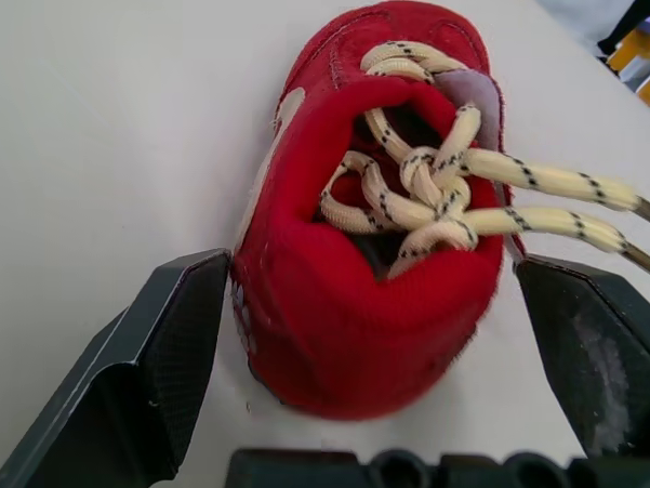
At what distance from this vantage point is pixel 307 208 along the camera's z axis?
8.6cm

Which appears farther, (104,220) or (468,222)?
(104,220)

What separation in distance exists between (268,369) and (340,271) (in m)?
0.031

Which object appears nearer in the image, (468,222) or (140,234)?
(468,222)

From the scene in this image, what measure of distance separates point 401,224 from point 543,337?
0.134 ft

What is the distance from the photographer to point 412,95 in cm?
9.0

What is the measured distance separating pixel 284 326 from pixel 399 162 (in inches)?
1.62

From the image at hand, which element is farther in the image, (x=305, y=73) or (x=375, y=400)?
(x=305, y=73)

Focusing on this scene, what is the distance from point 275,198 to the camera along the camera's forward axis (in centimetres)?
8.4

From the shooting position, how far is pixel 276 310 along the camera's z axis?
8.0 cm

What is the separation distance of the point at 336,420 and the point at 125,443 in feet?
0.162

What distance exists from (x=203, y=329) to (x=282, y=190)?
32 mm

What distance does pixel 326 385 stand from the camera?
84 millimetres

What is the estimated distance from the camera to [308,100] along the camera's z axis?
96 millimetres

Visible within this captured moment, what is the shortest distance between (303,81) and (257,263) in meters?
0.059

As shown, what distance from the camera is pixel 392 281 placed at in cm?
7.7

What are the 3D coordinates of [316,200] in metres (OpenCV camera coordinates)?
(-0.002, -0.009, 0.087)

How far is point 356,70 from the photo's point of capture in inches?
4.09

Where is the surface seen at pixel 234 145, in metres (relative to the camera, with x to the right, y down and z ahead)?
(-0.030, -0.032, 0.139)

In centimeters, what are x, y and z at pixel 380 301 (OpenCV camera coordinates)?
(1.0, 1.0, 7.4)

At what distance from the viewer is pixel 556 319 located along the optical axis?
0.084 meters
